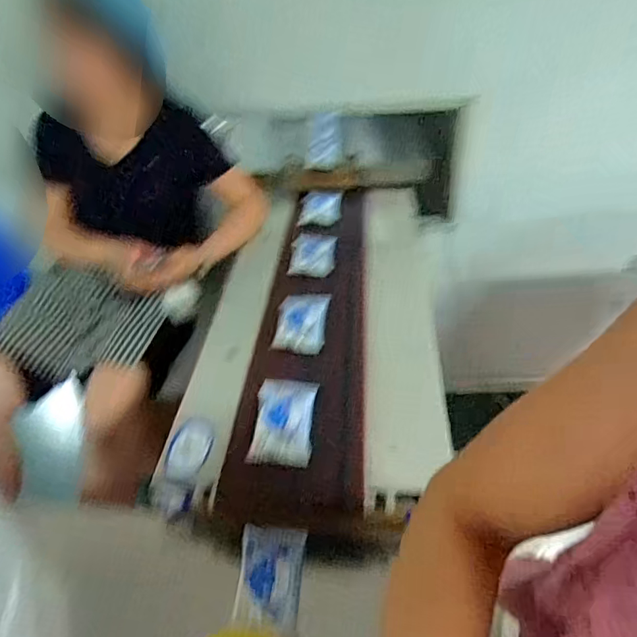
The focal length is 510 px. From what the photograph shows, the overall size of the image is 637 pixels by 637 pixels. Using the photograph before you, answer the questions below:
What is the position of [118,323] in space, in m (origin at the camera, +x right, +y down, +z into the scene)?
(-0.464, 0.012, 1.167)

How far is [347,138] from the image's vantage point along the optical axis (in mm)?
1271

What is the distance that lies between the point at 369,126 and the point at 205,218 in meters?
0.46

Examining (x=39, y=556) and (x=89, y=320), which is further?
(x=89, y=320)

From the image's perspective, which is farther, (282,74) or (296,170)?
(296,170)

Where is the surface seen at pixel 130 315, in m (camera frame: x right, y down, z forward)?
(-0.435, -0.007, 1.164)

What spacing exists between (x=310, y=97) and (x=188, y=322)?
22.85 inches

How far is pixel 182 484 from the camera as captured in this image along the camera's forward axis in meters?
0.69

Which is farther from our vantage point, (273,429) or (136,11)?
(136,11)

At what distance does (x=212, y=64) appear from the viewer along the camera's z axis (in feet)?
3.45

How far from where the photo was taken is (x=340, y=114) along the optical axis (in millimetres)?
1211

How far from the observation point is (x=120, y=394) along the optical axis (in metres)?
1.12

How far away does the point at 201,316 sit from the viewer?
3.976 ft

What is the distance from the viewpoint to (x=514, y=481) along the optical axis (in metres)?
0.32

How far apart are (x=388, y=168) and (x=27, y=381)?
1.02 metres

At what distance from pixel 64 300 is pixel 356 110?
80.1 centimetres

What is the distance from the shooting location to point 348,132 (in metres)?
1.26

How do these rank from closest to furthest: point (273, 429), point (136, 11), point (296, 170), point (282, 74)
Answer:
point (273, 429) → point (136, 11) → point (282, 74) → point (296, 170)

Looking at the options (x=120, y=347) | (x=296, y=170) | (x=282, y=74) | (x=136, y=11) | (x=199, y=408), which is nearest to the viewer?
(x=199, y=408)

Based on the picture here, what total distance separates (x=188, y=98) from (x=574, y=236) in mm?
1178

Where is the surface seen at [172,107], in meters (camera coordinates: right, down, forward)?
(-0.336, -0.482, 1.181)

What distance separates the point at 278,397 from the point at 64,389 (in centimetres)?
67.8

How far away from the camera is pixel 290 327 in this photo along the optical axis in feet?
2.97
